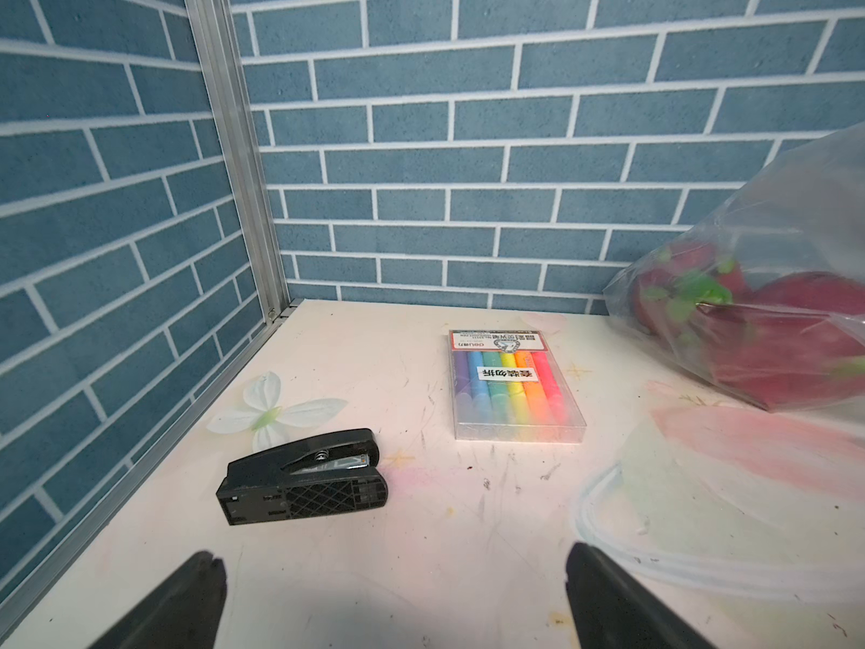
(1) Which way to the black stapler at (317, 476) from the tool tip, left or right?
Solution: left
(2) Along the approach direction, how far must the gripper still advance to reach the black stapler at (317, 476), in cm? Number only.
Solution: 10.9
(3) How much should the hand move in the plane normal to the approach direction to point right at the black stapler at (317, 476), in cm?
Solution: left: 4.9, then down: 8.4
